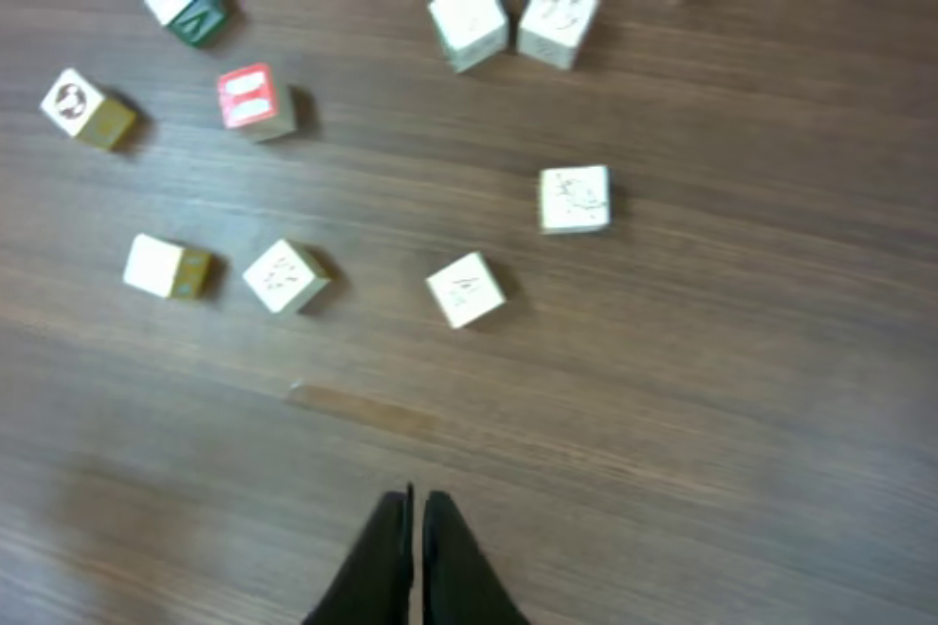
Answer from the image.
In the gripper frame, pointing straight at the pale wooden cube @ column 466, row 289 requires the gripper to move down.
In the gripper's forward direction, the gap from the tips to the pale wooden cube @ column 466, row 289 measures 204 mm.
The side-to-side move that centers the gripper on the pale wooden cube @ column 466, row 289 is 25 mm to the right.
